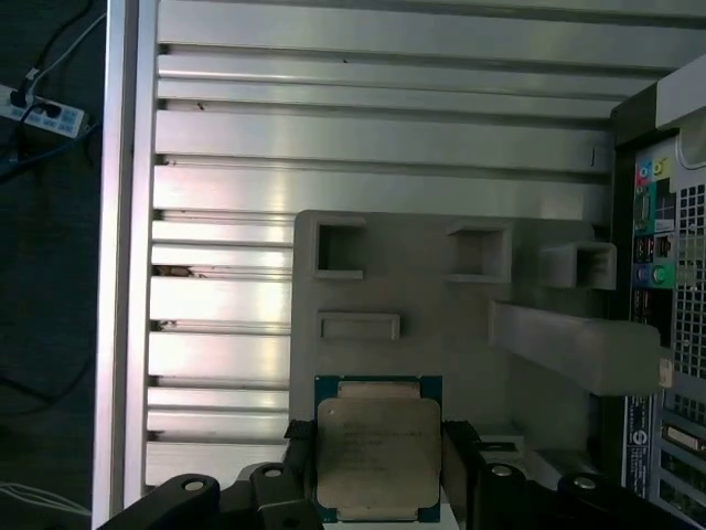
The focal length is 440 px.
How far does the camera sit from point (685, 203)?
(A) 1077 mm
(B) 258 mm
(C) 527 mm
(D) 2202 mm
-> B
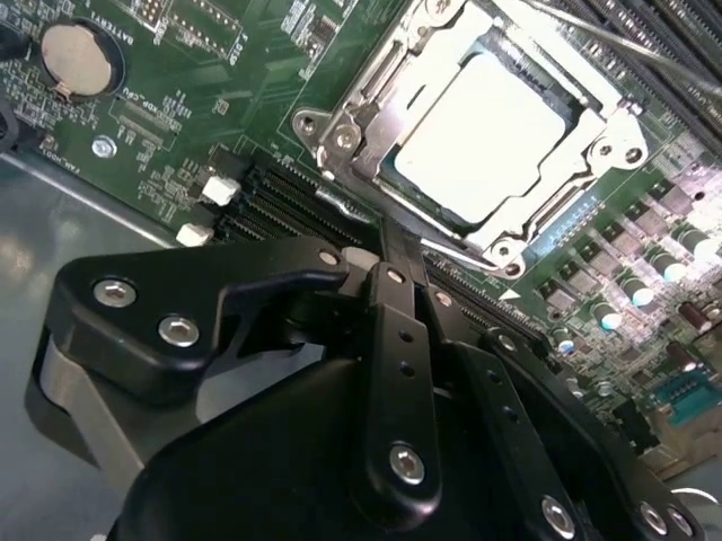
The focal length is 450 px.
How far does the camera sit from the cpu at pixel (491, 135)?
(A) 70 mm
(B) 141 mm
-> B
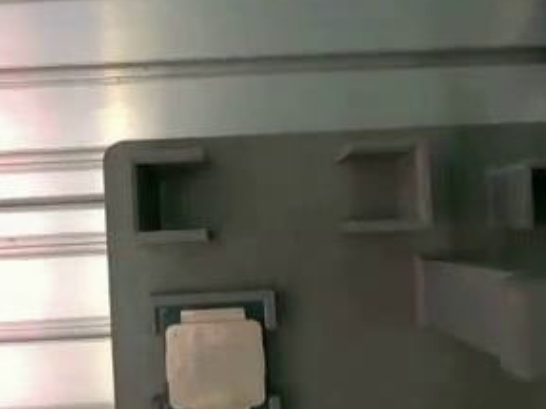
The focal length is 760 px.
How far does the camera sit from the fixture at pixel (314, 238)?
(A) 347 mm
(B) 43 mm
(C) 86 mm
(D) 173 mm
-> A
